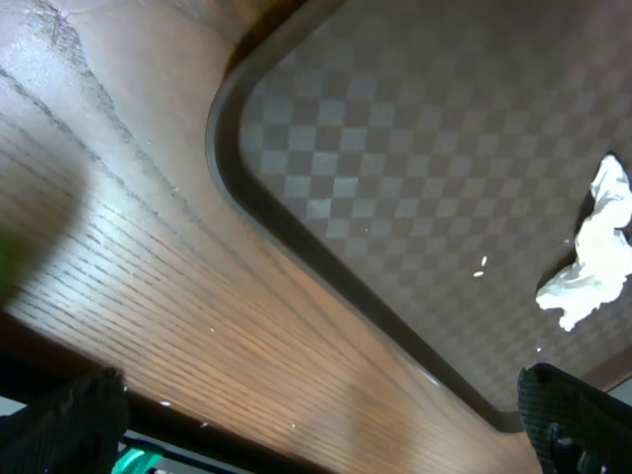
Input: Give me the difference in range between the tissue at (x=591, y=250) and the surface at (x=371, y=170), the first being farther. No need to be exact. Write numbers in words.
Output: Six centimetres.
Input: Depth reading at the surface at (x=7, y=188)? No need to be exact. Write numbers in words.
Output: Eighteen centimetres.
Input: how far away is the surface at (x=423, y=432) from the camera in this shot
No need to be exact. Write numbers in words.
Output: Thirty-eight centimetres.
Input: does the surface at (x=630, y=207) sit closer to the lens than the surface at (x=404, y=58) does
(yes/no)
Output: No.
